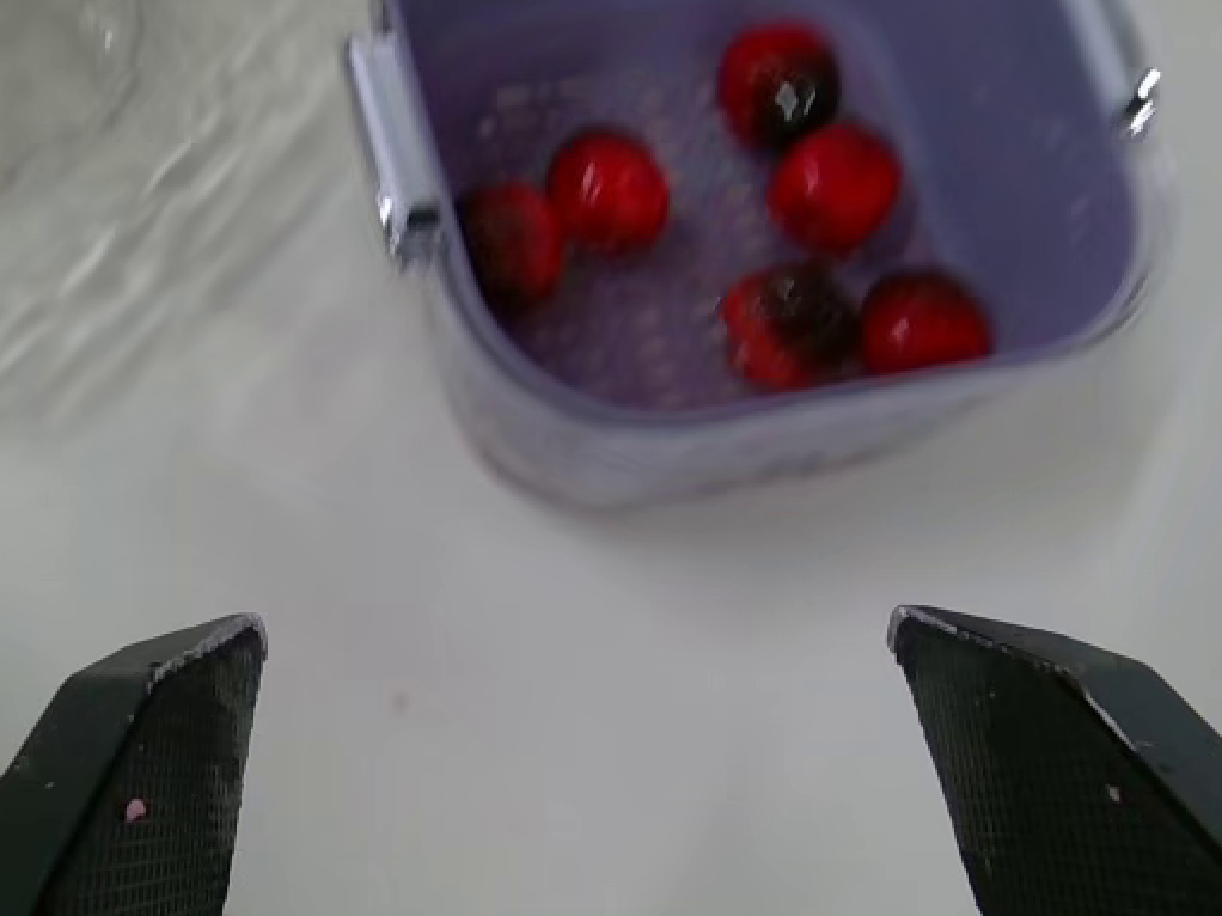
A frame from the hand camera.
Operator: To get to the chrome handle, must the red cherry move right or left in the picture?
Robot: left
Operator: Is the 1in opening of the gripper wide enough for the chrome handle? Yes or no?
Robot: yes
